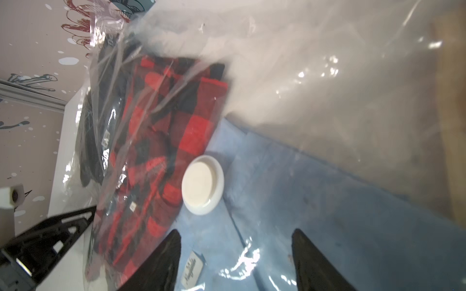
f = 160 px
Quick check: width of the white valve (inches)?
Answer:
around 1.7 inches
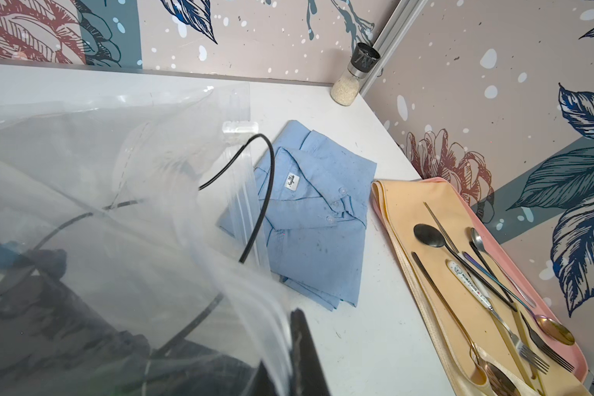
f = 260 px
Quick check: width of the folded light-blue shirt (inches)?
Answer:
around 6.5 inches
